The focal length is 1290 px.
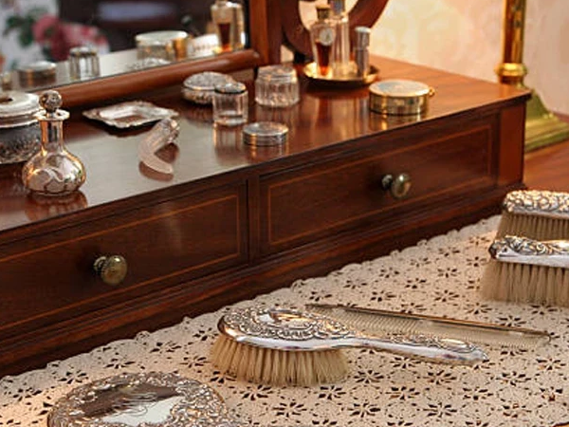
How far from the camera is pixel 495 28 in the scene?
6.79 feet

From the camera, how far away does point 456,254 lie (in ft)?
4.66

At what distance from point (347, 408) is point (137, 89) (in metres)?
0.56

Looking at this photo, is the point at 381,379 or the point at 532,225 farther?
the point at 532,225

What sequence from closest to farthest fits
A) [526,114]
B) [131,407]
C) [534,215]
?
[131,407] < [534,215] < [526,114]

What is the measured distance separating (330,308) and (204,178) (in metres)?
0.18

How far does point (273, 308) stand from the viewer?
1169mm

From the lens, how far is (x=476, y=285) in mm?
1330

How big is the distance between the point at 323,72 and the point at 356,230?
0.26 metres

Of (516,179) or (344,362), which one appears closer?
(344,362)

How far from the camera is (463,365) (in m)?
1.15

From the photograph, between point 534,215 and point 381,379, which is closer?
point 381,379

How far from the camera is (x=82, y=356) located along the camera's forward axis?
3.89 feet

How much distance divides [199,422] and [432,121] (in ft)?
1.84

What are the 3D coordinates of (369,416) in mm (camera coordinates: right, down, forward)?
(71, 169, 1074)

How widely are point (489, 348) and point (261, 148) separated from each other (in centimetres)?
32

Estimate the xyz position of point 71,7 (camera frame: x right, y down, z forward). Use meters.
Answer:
(-0.24, -0.23, 1.43)

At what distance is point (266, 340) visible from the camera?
1118 millimetres

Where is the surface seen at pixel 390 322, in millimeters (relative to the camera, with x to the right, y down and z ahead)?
(100, 103, 1217)

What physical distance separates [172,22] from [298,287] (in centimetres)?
38

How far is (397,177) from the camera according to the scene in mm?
1434

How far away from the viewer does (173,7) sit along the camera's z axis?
1507mm

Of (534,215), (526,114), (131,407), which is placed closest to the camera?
(131,407)
